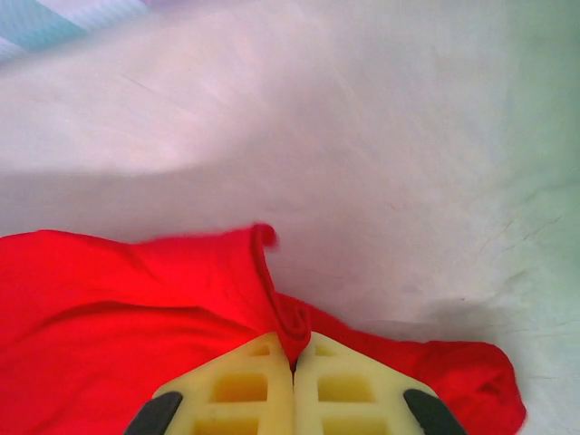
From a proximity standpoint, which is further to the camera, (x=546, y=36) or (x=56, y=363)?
(x=56, y=363)

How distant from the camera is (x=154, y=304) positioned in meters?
0.29

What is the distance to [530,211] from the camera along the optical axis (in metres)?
0.23

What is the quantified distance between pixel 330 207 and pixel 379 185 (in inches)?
1.60

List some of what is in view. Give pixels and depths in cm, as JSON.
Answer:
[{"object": "red t-shirt", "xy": [109, 308], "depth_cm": 30.4}]

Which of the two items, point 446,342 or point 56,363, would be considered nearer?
point 446,342

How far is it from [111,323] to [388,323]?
0.744 ft

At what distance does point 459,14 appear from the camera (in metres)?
0.25

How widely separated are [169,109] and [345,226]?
0.19 meters

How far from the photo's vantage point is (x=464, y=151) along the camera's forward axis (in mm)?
247

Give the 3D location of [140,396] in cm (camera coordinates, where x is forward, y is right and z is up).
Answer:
(29.5, -12.1, -14.9)

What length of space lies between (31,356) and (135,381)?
10.9 centimetres

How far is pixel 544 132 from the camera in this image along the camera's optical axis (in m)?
0.23

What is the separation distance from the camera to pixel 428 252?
255 millimetres

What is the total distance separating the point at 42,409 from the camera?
320 mm

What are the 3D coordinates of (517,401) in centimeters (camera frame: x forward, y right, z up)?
(22.5, 14.8, -11.6)

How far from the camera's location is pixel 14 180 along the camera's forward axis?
15.51 inches
